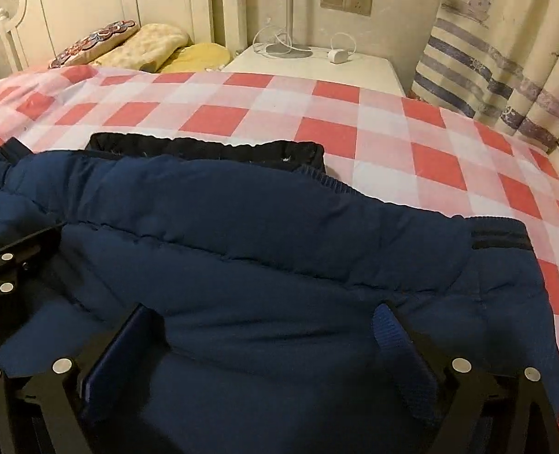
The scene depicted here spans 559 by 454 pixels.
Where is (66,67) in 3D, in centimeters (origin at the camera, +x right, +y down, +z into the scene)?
(-39.6, -30.4, 35.7)

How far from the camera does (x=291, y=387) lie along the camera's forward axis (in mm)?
92

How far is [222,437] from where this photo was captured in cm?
7.8

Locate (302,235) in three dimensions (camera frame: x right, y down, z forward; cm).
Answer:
(0.9, 0.4, 11.9)

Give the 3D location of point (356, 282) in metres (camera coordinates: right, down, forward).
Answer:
(0.033, 0.024, 0.118)

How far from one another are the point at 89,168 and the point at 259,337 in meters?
0.148

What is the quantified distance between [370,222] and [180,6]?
3.725ft

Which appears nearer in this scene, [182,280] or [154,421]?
[154,421]

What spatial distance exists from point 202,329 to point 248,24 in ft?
3.596

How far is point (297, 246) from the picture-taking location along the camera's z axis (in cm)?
11.8

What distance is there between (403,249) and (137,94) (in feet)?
1.222

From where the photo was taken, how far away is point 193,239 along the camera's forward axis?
0.122 meters

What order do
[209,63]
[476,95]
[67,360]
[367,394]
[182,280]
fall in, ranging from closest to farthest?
[67,360] < [367,394] < [182,280] < [476,95] < [209,63]

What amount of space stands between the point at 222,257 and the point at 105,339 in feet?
0.200

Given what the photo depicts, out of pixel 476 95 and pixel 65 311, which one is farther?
pixel 476 95

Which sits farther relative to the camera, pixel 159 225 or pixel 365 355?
pixel 159 225

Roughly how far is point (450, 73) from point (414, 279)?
722mm

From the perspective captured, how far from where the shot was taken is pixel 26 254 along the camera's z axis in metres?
0.110

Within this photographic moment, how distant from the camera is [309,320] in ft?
0.354

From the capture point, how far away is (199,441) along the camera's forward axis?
0.076m

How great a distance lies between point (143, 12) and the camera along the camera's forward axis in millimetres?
795

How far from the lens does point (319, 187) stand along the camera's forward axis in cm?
12.8

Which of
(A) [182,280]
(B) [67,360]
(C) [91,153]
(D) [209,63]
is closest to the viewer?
(B) [67,360]
